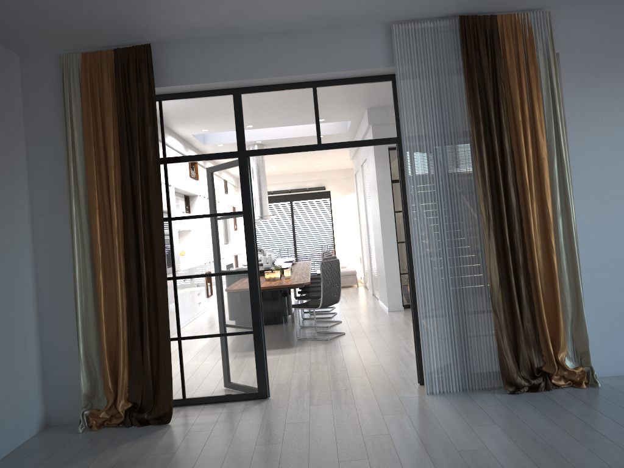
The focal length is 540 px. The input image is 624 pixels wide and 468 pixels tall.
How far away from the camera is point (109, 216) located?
14.4 feet

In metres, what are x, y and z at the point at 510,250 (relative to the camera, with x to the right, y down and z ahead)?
(1.58, 0.25, 4.29)

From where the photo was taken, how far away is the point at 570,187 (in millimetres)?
4403

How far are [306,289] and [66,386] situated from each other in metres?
5.06

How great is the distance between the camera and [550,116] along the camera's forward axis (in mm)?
4414

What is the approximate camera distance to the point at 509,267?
14.0 feet

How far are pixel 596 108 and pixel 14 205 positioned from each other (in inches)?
188

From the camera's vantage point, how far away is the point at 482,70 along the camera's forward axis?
14.3ft

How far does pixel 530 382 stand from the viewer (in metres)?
4.21

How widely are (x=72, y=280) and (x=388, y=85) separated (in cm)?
314

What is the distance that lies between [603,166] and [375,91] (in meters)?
2.00

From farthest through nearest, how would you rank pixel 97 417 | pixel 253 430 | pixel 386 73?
pixel 386 73
pixel 97 417
pixel 253 430

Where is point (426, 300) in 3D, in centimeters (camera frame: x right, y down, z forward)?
(93, 65, 439)

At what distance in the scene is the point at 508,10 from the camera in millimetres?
4474

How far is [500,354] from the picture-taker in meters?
4.19

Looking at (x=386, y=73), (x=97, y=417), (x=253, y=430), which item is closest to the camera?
(x=253, y=430)

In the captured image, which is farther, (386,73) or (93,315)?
(386,73)

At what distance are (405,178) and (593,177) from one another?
5.12 feet

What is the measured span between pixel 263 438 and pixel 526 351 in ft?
7.02

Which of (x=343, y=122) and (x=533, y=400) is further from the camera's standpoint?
(x=343, y=122)

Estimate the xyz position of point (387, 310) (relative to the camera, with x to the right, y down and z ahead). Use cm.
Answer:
(124, 148, 883)

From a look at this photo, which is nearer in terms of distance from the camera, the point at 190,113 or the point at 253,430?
the point at 253,430

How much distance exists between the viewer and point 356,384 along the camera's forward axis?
4843 millimetres
